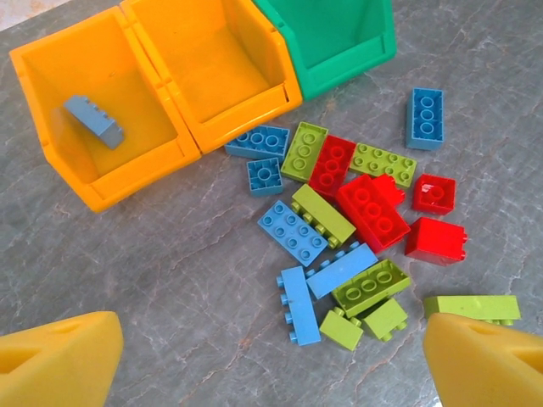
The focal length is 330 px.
What depth does the camera see the small blue brick @ (336, 271) at?
A: 166 mm B: 289 mm
B
How far are the gripper fingertips from the lime green brick @ (374, 161)?
A: 286 mm B: 138 mm
A
how much left or right till im lined up with the small blue brick @ (336, 271)
A: left by 56 mm B: right by 56 mm
B
